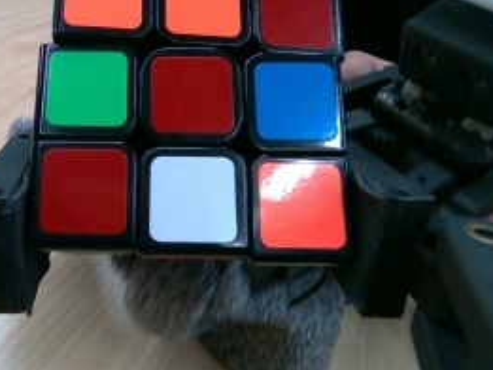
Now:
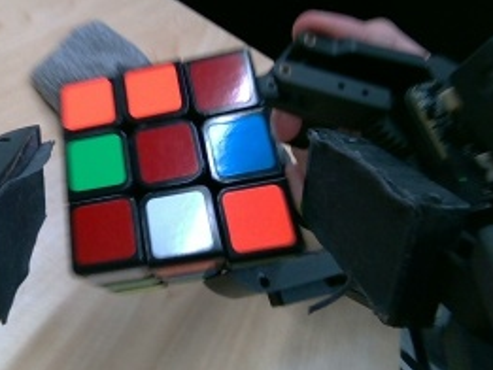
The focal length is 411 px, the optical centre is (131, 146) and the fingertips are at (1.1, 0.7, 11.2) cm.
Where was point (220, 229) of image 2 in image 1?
[248, 215]
